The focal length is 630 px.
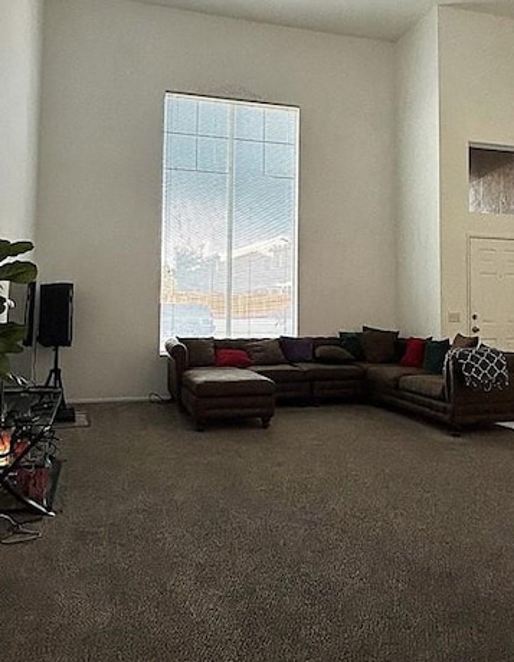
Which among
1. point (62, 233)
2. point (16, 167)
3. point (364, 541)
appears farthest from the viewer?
point (62, 233)

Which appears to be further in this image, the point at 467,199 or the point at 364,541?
the point at 467,199

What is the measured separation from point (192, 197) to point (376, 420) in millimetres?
3499

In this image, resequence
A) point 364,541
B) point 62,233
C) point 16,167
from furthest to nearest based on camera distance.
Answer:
point 62,233
point 16,167
point 364,541

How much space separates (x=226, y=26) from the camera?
7.82 meters

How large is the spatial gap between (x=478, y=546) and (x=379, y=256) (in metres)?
5.72

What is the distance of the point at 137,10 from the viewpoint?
7.46 meters

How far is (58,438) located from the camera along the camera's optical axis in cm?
553

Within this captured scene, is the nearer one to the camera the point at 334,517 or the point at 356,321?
the point at 334,517

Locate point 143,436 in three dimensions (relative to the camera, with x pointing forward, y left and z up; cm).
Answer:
(569, 99, -89)

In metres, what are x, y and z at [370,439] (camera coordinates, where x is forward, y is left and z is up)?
(5.69, -0.99, -0.92)

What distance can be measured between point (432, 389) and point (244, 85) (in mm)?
4496

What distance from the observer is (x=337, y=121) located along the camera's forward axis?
8.32 metres

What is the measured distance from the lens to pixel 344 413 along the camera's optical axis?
693 centimetres

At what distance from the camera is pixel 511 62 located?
781cm

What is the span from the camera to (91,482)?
167 inches

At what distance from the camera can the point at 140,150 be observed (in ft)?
24.8

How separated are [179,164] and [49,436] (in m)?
4.63

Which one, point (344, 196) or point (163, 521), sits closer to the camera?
point (163, 521)

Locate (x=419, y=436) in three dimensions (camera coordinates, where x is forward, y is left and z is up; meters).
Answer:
(5.83, -1.45, -0.91)

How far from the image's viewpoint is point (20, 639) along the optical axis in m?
2.34

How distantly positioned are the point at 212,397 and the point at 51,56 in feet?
14.9

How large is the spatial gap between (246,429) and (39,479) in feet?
8.51
